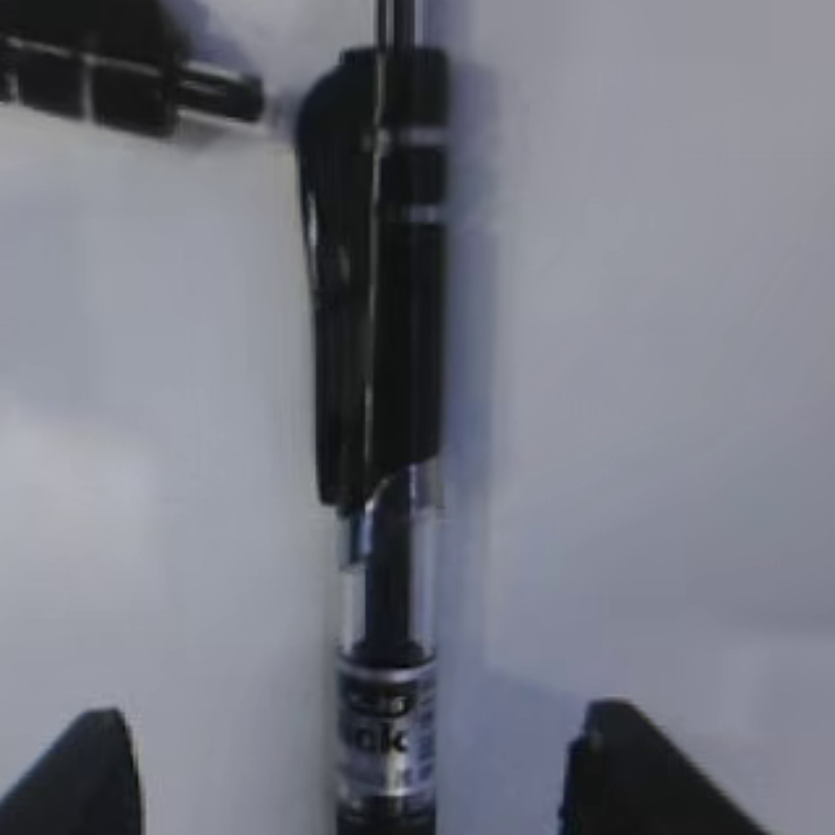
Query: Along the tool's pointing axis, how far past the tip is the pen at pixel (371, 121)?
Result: 3 centimetres.
